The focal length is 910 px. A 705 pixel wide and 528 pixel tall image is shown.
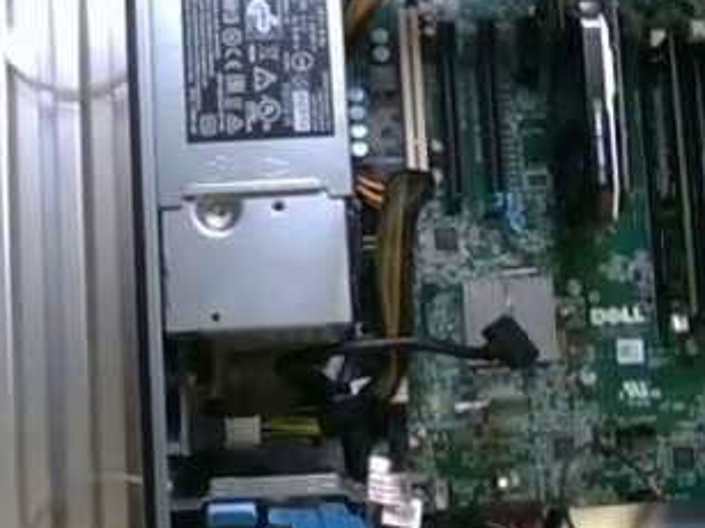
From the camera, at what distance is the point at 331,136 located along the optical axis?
1.032 feet

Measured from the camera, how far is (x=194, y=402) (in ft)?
1.086

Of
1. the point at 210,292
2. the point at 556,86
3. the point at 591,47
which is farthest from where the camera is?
the point at 556,86

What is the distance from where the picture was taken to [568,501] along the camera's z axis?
1.472ft

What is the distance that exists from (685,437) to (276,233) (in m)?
0.261

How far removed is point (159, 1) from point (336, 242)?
4.08 inches

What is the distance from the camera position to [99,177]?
1.580ft

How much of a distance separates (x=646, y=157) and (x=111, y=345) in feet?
0.952

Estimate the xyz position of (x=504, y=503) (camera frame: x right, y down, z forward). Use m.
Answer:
(0.075, 0.119, 0.446)

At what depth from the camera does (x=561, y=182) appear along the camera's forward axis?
44.5 cm

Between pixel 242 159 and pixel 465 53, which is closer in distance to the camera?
pixel 242 159

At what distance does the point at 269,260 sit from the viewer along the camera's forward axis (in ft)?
1.009

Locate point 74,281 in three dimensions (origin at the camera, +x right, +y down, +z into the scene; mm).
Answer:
(-148, 9, 473)

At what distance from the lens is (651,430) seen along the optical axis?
1.472ft

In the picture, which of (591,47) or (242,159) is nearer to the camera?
(242,159)

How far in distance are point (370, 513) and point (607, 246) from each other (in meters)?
0.187

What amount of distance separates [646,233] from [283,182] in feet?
0.771

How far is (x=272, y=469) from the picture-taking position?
361 mm

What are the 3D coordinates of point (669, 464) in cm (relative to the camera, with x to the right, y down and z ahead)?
(15.7, 10.0, 45.5)

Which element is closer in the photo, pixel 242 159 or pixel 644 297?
pixel 242 159

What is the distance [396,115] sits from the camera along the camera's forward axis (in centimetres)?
46.8

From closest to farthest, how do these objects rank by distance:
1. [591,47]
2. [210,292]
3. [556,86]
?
[210,292] < [591,47] < [556,86]

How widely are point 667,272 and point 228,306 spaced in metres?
0.253
